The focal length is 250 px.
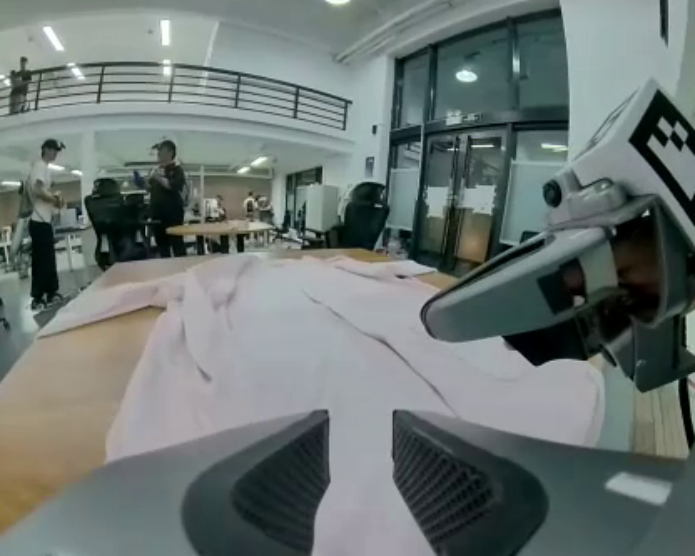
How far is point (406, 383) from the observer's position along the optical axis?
252 mm

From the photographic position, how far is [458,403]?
0.222 m

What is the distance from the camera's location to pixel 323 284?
0.572 metres

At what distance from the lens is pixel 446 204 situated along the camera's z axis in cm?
421.9

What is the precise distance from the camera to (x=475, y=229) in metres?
3.840

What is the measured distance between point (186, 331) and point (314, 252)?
740mm

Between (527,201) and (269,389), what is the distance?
4146 millimetres

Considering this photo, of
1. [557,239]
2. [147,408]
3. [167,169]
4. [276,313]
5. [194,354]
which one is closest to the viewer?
[557,239]

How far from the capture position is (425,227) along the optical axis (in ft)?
15.362

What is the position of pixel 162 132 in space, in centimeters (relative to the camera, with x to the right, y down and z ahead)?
(-357.7, -285.3, 393.2)

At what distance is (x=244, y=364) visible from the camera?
26.2 cm

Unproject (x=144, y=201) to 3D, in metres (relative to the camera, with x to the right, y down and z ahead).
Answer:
(-2.629, -1.022, 2.727)

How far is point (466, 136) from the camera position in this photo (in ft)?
12.095

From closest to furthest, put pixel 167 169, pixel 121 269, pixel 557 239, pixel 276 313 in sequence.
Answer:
pixel 557 239 < pixel 276 313 < pixel 121 269 < pixel 167 169

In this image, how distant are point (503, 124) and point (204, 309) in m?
4.495

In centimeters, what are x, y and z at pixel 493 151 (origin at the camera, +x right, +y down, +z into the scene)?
(227.3, -202.6, 341.2)

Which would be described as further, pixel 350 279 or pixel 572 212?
pixel 350 279

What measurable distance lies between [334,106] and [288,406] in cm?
671.0

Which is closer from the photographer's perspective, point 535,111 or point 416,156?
point 535,111

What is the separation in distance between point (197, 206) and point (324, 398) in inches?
217.33

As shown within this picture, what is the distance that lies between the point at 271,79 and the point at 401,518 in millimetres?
6346

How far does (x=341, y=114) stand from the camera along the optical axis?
5574 mm

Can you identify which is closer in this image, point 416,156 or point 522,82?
point 522,82
